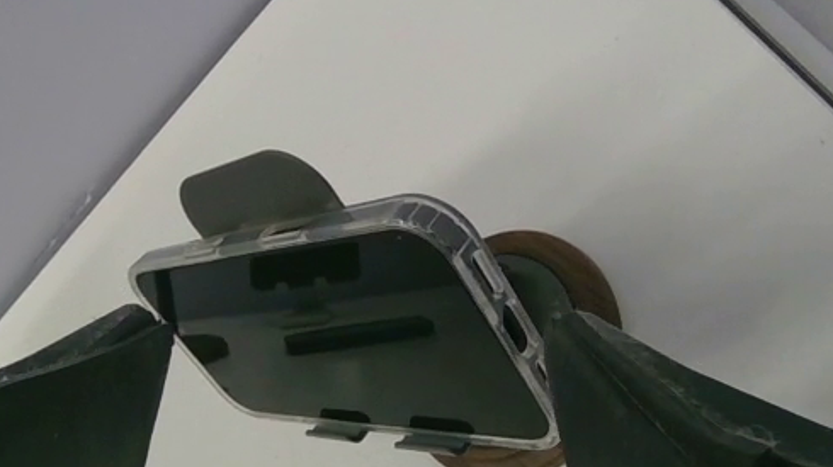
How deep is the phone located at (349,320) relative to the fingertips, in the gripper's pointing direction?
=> Something like 2.7 centimetres.
